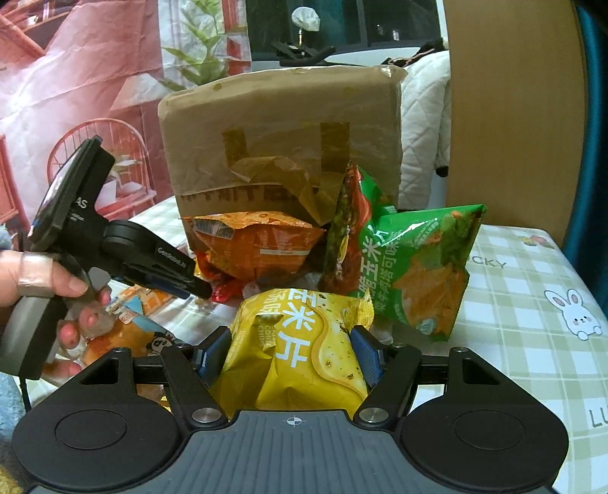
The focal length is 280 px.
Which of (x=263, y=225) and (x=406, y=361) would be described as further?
(x=263, y=225)

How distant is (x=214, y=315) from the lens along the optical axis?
0.30m

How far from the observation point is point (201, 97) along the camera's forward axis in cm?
26.9

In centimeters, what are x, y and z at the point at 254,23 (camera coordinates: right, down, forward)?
(-23.1, -153.0, 131.2)

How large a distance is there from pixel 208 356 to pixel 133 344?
0.15 metres

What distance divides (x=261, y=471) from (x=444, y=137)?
854 mm

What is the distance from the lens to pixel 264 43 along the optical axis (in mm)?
1422

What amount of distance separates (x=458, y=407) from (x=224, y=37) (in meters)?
1.32

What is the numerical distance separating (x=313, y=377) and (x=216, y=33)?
1.28 metres

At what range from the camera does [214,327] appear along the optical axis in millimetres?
280

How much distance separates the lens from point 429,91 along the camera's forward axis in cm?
59.2

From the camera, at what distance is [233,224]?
0.26m

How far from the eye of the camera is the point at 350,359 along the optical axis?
4.39 inches

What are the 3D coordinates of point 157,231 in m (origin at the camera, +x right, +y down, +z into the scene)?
(-0.266, -0.065, 0.522)

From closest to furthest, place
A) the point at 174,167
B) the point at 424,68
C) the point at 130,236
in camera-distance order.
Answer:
the point at 130,236
the point at 174,167
the point at 424,68

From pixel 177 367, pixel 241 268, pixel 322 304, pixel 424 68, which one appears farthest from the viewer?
pixel 424 68

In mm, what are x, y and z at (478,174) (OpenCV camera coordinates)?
(416, -196, 503)

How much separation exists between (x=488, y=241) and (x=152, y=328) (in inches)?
18.41

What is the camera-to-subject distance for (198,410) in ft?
0.19

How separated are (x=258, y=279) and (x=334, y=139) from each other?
0.521 feet

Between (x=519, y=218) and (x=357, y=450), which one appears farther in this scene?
(x=519, y=218)

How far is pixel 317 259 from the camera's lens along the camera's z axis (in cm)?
29.2
